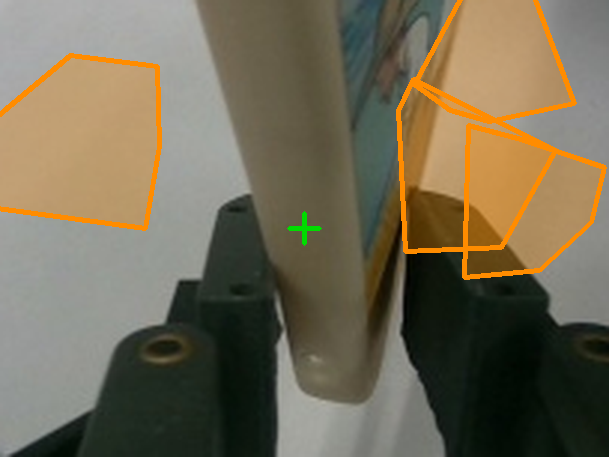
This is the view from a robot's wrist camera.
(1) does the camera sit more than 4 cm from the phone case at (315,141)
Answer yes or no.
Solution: yes
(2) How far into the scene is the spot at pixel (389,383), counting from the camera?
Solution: 15.9 cm
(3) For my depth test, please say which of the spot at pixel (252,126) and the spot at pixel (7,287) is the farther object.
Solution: the spot at pixel (7,287)
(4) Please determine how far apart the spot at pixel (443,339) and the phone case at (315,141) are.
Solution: 3.9 cm
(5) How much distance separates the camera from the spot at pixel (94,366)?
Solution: 16.0 cm
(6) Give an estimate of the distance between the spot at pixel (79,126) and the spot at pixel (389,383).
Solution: 12.6 cm
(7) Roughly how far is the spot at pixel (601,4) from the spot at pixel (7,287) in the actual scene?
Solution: 23.3 cm
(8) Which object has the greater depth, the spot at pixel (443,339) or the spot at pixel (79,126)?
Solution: the spot at pixel (79,126)
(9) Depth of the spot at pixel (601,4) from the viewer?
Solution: 24.9 cm
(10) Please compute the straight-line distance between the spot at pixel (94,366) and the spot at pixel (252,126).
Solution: 11.9 cm
